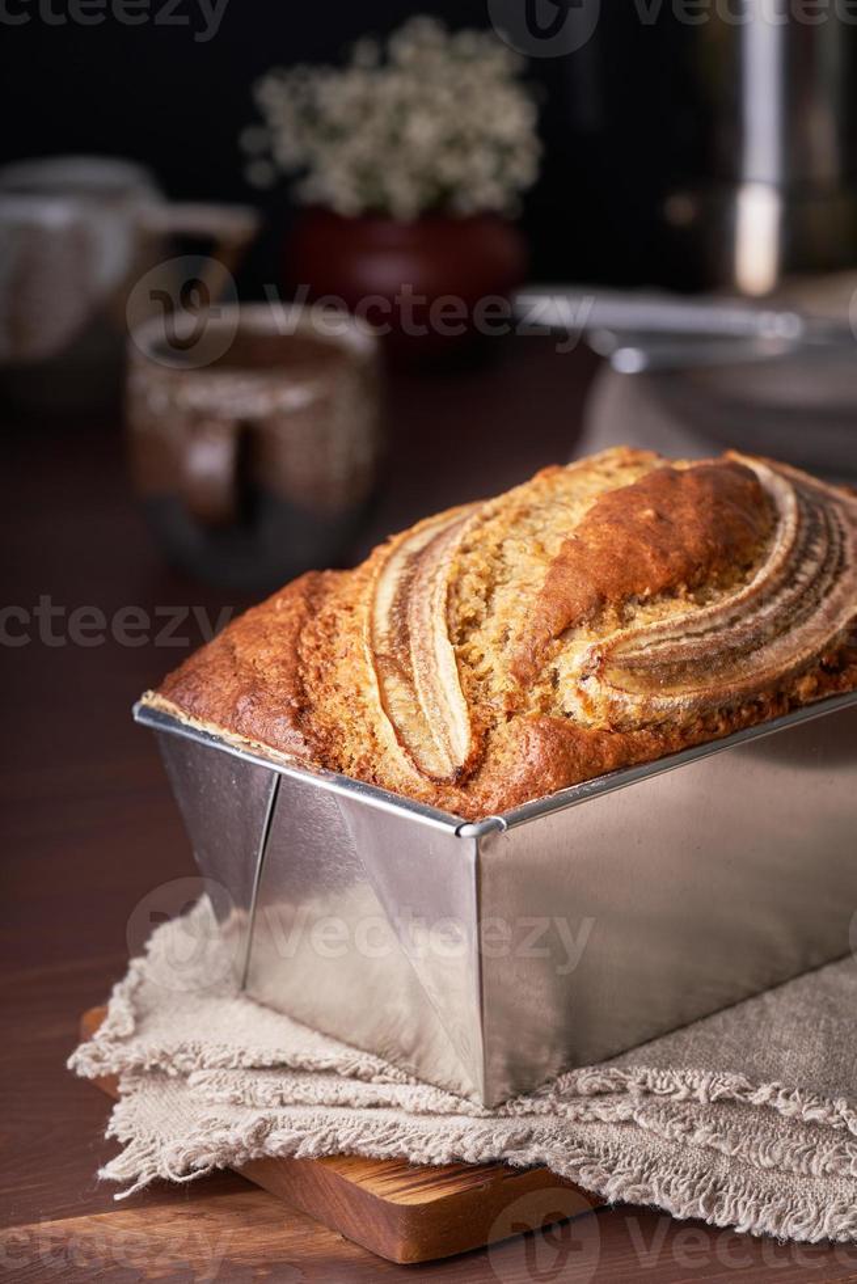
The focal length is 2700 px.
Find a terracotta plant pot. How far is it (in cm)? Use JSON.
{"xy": [412, 275], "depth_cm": 124.5}
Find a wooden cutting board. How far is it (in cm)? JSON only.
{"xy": [410, 1196], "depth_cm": 72.9}
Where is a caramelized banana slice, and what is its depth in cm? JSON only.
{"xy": [422, 649], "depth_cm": 77.7}
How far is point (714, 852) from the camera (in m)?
0.764
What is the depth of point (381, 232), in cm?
124.7
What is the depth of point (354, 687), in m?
0.772
